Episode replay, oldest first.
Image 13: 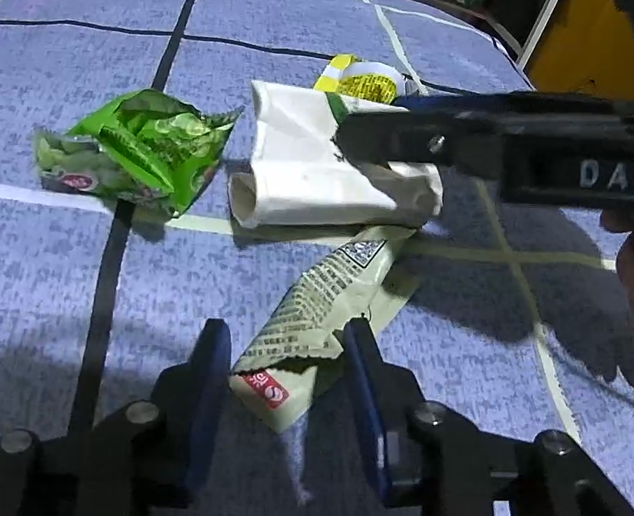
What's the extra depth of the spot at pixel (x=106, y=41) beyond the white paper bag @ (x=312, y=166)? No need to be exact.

About 66 millimeters further away.

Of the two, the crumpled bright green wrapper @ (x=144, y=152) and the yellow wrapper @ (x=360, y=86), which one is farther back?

The yellow wrapper is deeper.

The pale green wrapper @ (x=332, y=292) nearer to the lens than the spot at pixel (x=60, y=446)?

No

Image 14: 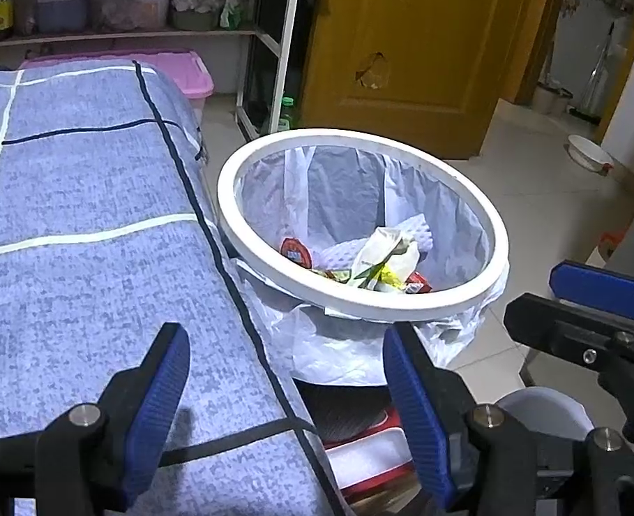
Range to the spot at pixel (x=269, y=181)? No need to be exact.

About 408 millimeters from the camera.

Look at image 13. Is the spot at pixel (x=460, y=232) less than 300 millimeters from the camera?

Yes

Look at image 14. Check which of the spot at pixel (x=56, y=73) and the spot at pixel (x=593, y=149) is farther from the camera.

The spot at pixel (x=593, y=149) is farther.

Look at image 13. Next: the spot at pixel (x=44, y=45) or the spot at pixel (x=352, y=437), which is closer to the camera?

The spot at pixel (x=352, y=437) is closer to the camera.

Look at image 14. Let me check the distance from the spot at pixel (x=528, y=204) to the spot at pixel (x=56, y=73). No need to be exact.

Straight line: 1591 millimeters.

